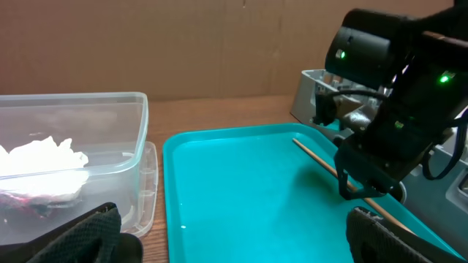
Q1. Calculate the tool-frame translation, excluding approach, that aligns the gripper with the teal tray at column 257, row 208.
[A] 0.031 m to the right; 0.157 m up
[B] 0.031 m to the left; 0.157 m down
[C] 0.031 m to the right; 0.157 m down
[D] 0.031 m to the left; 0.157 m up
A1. [C]

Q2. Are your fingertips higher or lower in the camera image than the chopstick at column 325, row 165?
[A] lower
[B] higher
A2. [A]

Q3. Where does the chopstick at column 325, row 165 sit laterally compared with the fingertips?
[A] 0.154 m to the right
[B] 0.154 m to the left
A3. [A]

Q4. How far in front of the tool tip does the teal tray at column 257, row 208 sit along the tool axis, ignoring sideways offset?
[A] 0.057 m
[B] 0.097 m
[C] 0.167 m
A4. [C]

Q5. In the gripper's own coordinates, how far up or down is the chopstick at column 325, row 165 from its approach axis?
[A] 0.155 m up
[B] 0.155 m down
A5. [B]

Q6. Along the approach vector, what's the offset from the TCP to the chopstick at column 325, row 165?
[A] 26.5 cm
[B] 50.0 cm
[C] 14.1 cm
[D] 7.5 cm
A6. [A]

